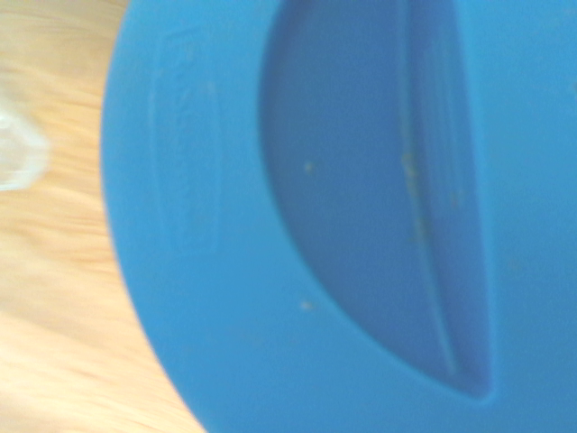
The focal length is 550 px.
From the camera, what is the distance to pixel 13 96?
0.448 m

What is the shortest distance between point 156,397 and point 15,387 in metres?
0.105

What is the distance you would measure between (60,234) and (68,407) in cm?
13.1

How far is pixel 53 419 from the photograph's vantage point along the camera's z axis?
16.11 inches

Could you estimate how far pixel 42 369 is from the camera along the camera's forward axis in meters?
0.414

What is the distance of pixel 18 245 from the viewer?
1.418ft

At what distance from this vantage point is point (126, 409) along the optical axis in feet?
1.354

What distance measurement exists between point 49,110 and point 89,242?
11.3 cm

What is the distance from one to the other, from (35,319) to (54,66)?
203mm

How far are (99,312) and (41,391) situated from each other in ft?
0.228

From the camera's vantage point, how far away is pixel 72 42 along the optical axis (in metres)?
0.460

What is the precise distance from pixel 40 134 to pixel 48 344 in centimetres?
16.6

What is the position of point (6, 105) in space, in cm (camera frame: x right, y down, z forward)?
(-22.9, -8.6, 44.7)

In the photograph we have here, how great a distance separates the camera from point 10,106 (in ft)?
1.468

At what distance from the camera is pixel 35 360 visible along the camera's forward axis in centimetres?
41.5

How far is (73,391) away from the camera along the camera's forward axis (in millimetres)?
413

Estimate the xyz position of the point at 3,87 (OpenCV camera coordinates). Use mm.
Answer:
(-232, -101, 448)

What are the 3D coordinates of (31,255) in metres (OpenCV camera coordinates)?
(-0.202, 0.034, 0.431)
